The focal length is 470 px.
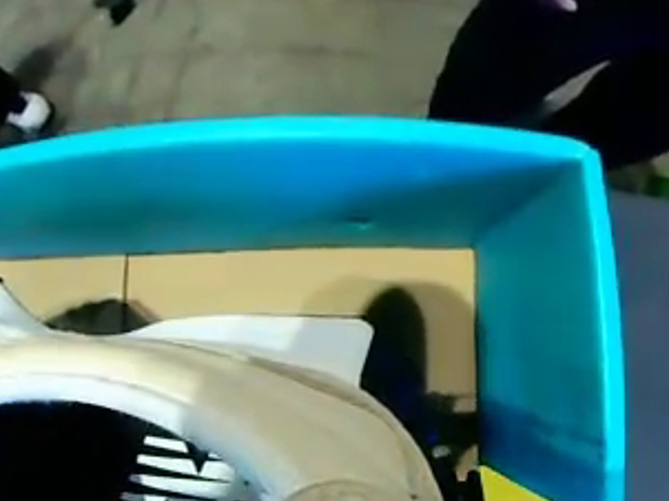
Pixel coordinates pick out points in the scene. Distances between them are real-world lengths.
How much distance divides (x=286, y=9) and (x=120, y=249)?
121.1 cm

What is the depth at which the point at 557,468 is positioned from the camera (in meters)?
0.15

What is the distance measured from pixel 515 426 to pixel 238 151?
16.8 cm

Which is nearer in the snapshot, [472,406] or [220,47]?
[472,406]

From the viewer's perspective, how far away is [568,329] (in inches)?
5.75

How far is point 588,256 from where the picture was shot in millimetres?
133

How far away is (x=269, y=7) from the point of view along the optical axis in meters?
1.25

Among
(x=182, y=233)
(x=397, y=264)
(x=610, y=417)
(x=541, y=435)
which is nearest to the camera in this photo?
(x=610, y=417)

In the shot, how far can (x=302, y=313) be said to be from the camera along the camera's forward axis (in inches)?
10.31

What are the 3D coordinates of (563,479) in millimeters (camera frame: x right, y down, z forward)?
(81, 85, 141)

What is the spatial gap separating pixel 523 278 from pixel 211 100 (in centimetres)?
114.3

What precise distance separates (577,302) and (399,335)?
12.9 cm

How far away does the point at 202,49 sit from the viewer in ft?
3.99

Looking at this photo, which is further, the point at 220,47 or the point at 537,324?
the point at 220,47

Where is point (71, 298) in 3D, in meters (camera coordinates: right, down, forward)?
(-0.171, 0.025, 0.266)

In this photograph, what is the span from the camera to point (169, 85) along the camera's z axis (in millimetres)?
1190

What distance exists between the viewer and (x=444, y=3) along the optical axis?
1262mm

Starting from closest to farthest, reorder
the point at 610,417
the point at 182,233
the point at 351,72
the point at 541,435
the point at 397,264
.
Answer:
1. the point at 610,417
2. the point at 541,435
3. the point at 182,233
4. the point at 397,264
5. the point at 351,72

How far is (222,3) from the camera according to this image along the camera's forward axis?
1261 mm

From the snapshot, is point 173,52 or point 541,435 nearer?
point 541,435

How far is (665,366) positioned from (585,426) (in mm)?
189

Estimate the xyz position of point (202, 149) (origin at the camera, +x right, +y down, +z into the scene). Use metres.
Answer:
(-0.044, -0.033, 0.146)

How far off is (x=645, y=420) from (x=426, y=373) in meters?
0.16
